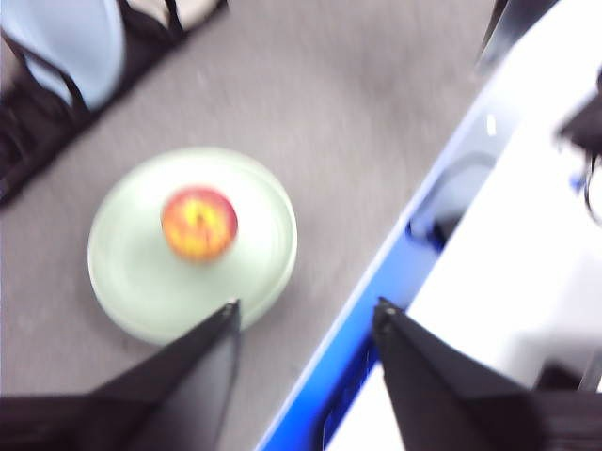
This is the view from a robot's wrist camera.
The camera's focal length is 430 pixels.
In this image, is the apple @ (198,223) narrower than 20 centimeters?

Yes.

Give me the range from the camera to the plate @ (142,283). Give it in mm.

About 423 millimeters.

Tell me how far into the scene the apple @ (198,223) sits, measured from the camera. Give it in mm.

About 383 millimeters.

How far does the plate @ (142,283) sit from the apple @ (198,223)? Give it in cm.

About 9.7 centimeters.

